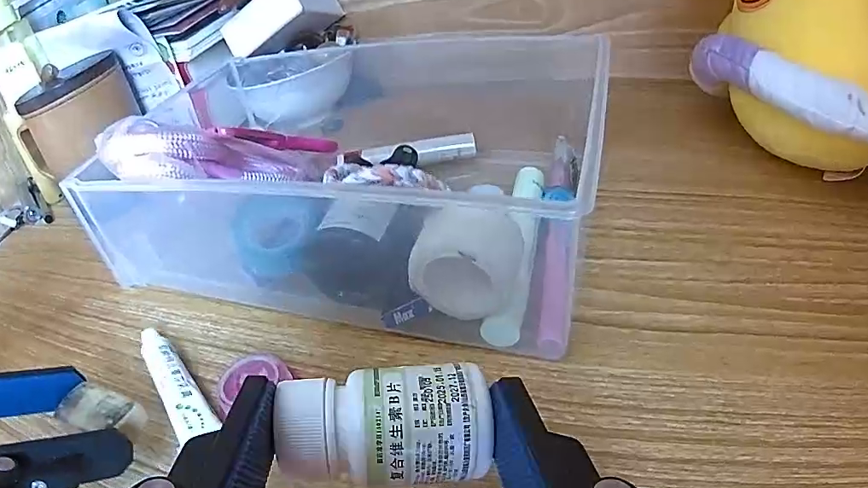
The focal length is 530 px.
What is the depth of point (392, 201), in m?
0.166
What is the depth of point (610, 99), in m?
0.342
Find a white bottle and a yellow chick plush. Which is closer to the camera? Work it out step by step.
White bottle: pixel (400, 425), depth ≈ 11.0 cm
Yellow chick plush: pixel (799, 97), depth ≈ 17.0 cm
Comparison: 11.0 < 17.0
Closer to the camera: white bottle
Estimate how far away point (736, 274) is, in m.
0.195
